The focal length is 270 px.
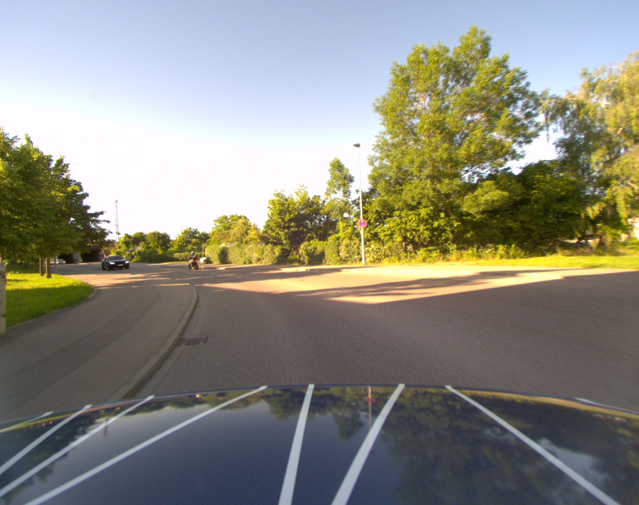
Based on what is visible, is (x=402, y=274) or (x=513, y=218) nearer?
(x=402, y=274)

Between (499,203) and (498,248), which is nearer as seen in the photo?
(499,203)

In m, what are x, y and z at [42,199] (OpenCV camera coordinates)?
(-13.54, -2.57, 12.62)

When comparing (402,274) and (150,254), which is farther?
(150,254)

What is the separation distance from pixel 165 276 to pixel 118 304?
481 inches

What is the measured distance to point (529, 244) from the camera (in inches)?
732

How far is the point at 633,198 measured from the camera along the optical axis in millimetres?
17956

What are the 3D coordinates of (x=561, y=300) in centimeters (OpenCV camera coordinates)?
(583, 117, 662)

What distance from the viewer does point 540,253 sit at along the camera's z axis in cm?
1803

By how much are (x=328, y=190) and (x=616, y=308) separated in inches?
633

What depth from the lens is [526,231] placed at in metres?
19.0

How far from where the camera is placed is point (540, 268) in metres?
12.8

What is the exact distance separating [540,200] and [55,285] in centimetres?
2800

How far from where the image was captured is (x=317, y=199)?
2332 centimetres

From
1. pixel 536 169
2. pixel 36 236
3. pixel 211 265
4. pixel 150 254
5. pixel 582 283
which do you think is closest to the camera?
pixel 582 283

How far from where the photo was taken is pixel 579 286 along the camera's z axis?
27.1 feet

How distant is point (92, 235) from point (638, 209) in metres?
32.6

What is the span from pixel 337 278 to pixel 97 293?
10.6m

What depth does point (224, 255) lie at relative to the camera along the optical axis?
31035 mm

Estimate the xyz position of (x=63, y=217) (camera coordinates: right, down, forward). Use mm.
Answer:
(-16048, -2213, 16217)

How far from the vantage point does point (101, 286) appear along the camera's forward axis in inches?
536

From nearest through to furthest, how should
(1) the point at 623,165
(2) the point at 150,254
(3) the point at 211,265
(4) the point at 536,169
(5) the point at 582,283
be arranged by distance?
(5) the point at 582,283, (1) the point at 623,165, (4) the point at 536,169, (3) the point at 211,265, (2) the point at 150,254

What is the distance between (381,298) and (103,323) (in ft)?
24.0
